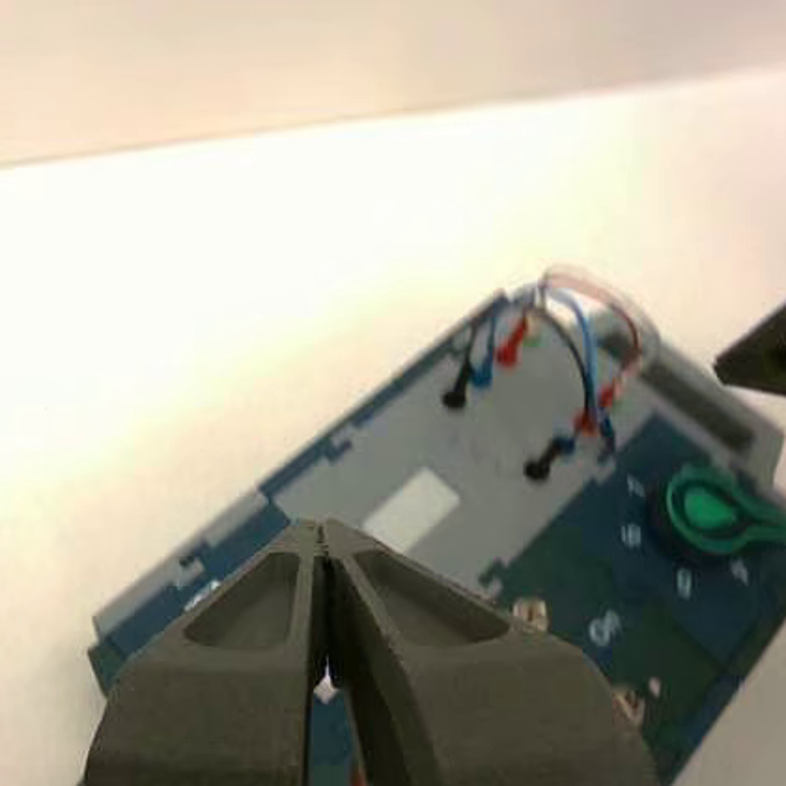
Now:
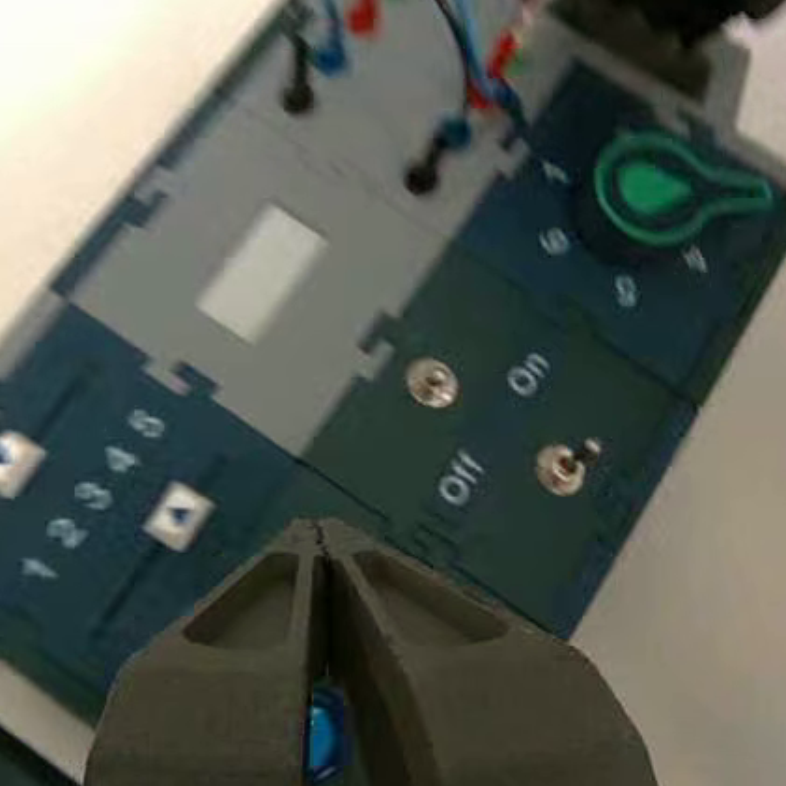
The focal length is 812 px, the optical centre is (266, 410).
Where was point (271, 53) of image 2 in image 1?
[438, 365]
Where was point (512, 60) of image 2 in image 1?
[610, 404]
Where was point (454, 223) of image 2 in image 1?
[557, 507]
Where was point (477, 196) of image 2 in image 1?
[575, 491]
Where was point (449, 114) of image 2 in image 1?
[566, 430]
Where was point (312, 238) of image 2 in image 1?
[452, 495]
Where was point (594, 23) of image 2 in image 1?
[673, 391]
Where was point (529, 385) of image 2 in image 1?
[604, 637]
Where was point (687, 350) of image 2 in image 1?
[731, 638]
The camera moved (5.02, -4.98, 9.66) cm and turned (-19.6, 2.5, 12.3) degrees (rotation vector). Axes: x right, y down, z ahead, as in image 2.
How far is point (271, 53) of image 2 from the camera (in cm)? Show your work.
Match in image 1: (438, 365)
Lens distortion: small
Without the rotation = (438, 365) rotated by (19.6, -2.5, -12.3) degrees = (369, 37)
Parallax in x = 369 - 271 = 98 px
Pixels from centre = 369 - 266 = 103 px
Depth = (focal length · move right - pixels from centre · move ahead) / parallax = (812 · 5.02 - 103 · 9.66) / 98 = (4076.24 - 994.98) / 98 = 3081.26 / 98 = 31.4 cm
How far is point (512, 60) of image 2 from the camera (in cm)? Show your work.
Match in image 1: (610, 404)
Lens distortion: small
Without the rotation = (610, 404) rotated by (19.6, -2.5, -12.3) degrees = (554, 42)
Parallax in x = 554 - 512 = 42 px
Pixels from centre = 554 - 266 = 288 px
Depth = (focal length · move right - pixels from centre · move ahead) / parallax = (812 · 5.02 - 288 · 9.66) / 42 = (4076.24 - 2782.08) / 42 = 1294.16 / 42 = 30.8 cm
